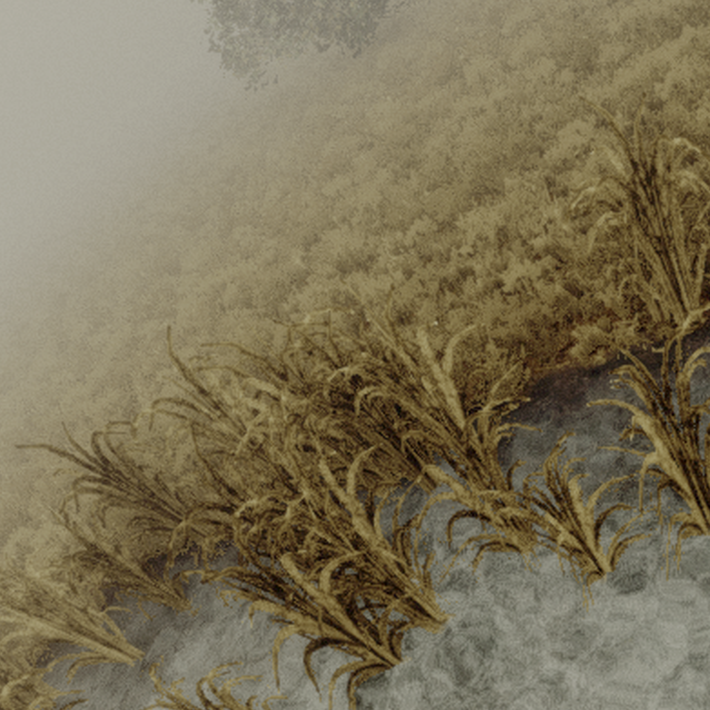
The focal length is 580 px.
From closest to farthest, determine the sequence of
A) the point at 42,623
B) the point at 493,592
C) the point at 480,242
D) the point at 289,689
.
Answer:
1. the point at 493,592
2. the point at 289,689
3. the point at 42,623
4. the point at 480,242

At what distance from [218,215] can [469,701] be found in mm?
13541

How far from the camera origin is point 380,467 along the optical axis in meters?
4.43

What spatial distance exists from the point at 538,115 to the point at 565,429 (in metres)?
5.62

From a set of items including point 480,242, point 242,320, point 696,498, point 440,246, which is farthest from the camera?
point 242,320

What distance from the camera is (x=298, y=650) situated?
4.50 m

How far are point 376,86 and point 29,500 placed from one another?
11979 millimetres

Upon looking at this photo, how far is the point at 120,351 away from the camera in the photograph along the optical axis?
36.8ft

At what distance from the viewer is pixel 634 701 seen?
304 cm

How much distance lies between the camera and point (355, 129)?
12.3m

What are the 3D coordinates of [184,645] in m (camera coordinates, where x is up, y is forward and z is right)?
(-2.68, 5.24, -1.56)

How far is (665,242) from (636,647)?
269cm

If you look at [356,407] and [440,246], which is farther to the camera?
[440,246]

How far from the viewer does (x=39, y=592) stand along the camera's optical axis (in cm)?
572

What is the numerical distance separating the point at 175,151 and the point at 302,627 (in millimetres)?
28222

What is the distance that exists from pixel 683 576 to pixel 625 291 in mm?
2347

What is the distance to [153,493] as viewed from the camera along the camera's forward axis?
219 inches

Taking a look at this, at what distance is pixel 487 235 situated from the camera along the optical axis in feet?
21.2

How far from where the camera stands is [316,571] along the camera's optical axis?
135 inches

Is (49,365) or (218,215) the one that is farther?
(218,215)

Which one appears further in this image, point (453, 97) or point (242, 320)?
point (453, 97)

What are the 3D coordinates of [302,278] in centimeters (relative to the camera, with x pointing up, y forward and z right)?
(120, 951, -82)

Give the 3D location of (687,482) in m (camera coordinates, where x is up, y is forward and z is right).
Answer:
(-0.69, 3.02, 1.79)
